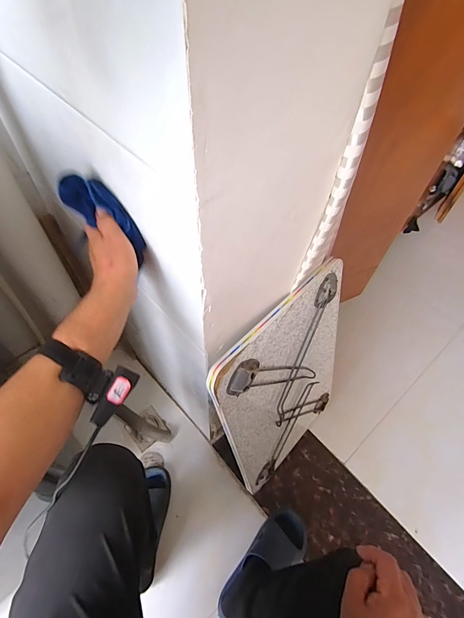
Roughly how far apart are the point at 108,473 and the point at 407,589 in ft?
1.399

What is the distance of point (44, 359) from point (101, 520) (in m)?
0.283

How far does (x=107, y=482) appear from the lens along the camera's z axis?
1.659 feet

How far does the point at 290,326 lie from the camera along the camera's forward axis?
0.656 metres

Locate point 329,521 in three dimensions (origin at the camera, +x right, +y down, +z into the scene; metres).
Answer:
(0.267, 0.584, 0.920)

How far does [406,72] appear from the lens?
0.532m

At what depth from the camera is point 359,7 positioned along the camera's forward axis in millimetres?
300

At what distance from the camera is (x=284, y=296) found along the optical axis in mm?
623

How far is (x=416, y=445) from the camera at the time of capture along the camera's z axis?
1.003 metres

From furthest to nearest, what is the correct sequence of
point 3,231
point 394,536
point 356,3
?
point 394,536, point 3,231, point 356,3

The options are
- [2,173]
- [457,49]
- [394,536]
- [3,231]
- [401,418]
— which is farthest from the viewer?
[401,418]

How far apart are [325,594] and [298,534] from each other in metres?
0.397

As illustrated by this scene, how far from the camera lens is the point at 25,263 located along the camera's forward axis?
2.735 ft

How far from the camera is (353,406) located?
1114 mm

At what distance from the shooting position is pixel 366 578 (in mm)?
419

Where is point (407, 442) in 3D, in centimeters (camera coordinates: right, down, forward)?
(53.1, 40.4, 101.4)

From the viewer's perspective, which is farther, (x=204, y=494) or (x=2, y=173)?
(x=204, y=494)

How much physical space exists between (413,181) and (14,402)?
2.810 feet

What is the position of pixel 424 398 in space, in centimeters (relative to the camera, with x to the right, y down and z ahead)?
(67.5, 31.3, 118.0)

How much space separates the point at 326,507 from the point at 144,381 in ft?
2.187

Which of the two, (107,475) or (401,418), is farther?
(401,418)

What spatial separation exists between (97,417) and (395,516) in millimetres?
956

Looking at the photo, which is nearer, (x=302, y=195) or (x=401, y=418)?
(x=302, y=195)
